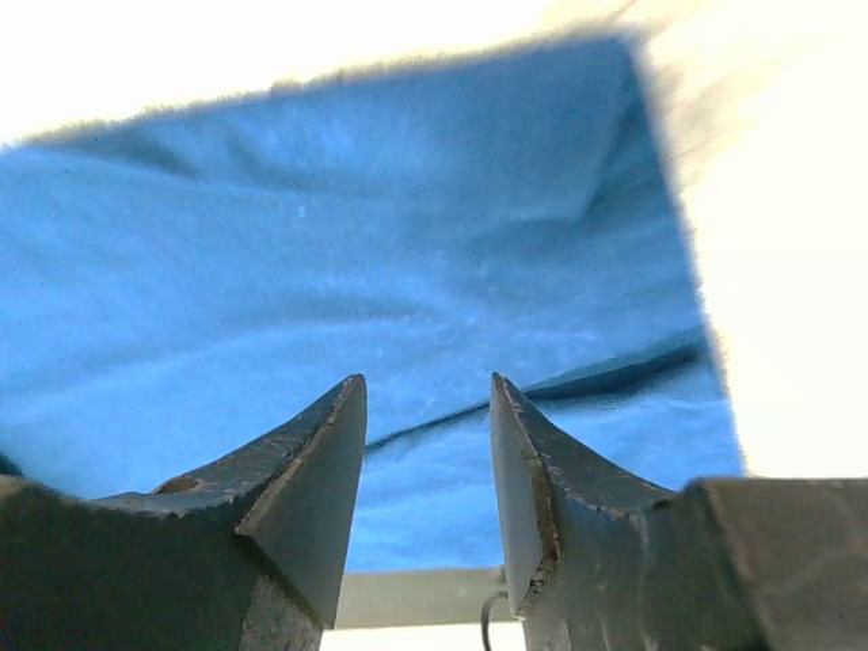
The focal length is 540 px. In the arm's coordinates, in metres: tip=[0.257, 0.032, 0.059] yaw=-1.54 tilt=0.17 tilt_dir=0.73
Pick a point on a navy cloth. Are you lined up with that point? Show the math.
Navy cloth: pixel (423, 231)
Where the gripper would land: (446, 279)
Offset right in the picture: about -0.007 m
Offset up in the picture: about 0.019 m
Picture right, in the arm's axes = (cos(yaw), sin(yaw)) = (cos(-1.54), sin(-1.54)) = (0.031, -1.000)
Picture up, in the arm's axes = (-sin(yaw), cos(yaw)) = (1.000, 0.031)
Move = offset right * picture right + offset up * picture up = -0.007 * (0.031, -1.000) + 0.019 * (1.000, 0.031) = (0.019, 0.008) m
New position = tip + move = (0.257, 0.032) + (0.019, 0.008) = (0.276, 0.040) m
Distance to move = sqrt(0.019^2 + 0.008^2) = 0.021 m
Lined up (within 0.02 m)? 0.021 >= 0.02, so no
